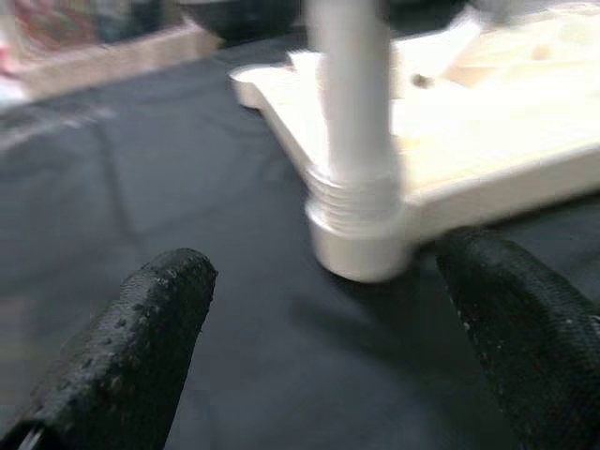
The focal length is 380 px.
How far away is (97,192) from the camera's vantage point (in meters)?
0.344

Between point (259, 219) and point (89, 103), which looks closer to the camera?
point (259, 219)

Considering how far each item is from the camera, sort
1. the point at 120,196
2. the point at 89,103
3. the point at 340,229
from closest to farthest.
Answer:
the point at 340,229, the point at 120,196, the point at 89,103

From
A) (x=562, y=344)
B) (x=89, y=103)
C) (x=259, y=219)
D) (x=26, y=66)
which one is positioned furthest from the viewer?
(x=26, y=66)

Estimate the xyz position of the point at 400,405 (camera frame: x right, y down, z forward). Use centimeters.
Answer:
(4.1, 7.8, 16.3)

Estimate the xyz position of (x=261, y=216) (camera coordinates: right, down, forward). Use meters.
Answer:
(-0.033, -0.007, 0.286)

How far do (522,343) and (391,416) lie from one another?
0.109m

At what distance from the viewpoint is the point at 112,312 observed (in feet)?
0.215

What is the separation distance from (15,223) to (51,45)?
92.4 cm

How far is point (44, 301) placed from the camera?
24.1 cm

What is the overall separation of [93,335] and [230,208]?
0.241 m

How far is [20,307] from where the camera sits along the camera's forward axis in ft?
0.782

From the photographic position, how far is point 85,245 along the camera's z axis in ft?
0.929

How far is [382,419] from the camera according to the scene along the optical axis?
0.160m

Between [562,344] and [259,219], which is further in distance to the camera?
[259,219]

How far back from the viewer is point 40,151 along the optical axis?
436mm

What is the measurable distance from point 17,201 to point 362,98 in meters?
0.344

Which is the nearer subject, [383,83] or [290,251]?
[383,83]

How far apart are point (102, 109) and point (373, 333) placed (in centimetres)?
51.2

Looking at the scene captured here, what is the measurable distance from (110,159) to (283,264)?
10.40 inches

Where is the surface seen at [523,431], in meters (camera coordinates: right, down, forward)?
(0.039, 0.037, 0.068)

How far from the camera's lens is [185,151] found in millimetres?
390

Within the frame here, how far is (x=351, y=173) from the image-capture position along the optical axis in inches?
7.85
